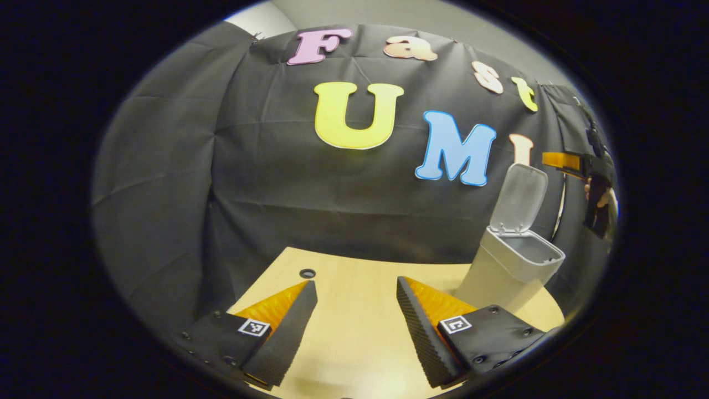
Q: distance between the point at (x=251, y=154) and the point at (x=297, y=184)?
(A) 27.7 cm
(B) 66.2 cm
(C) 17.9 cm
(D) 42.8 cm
A

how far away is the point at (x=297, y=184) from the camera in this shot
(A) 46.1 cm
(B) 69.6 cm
B

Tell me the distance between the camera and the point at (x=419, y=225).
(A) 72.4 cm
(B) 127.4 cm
A

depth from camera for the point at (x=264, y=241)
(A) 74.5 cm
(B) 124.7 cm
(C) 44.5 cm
A

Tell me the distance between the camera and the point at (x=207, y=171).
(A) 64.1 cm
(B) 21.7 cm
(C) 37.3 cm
A

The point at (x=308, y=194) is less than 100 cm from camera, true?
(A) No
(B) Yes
B

